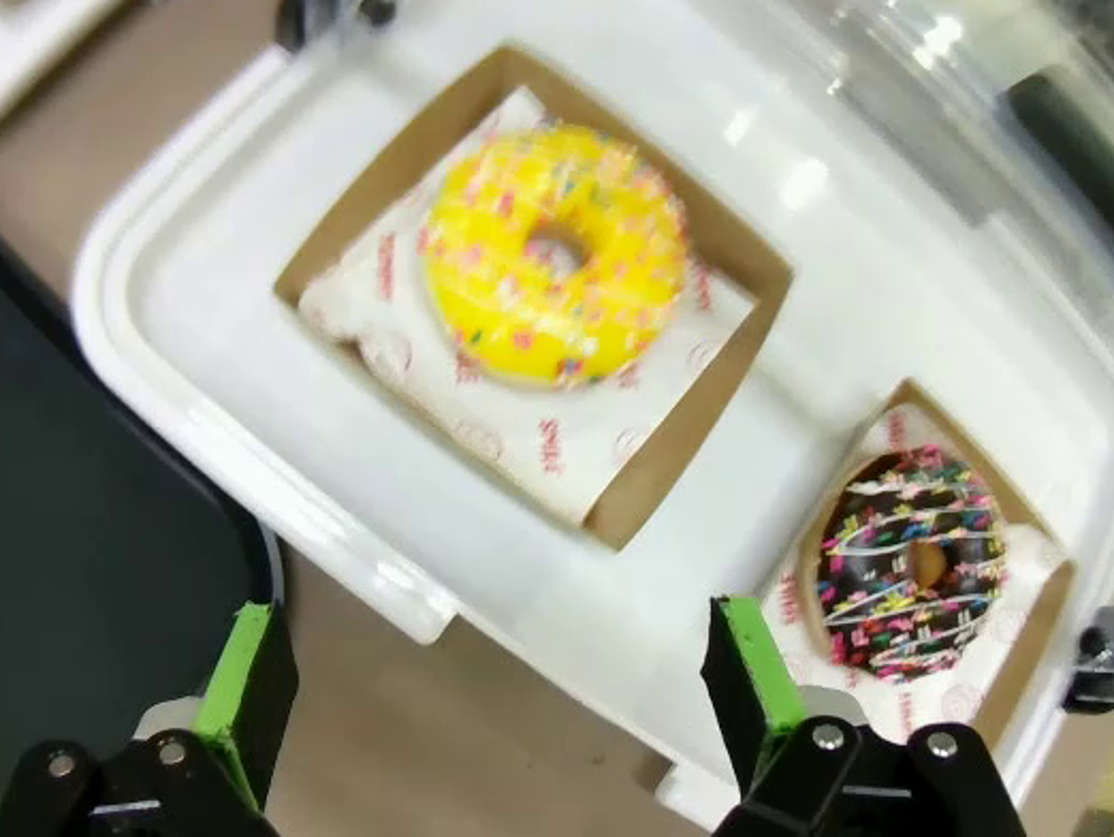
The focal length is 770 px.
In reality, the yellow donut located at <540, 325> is 9.0 cm wide.
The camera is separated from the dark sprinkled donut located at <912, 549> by 26.8 cm.
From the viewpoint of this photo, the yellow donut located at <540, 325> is 25.1 cm away.
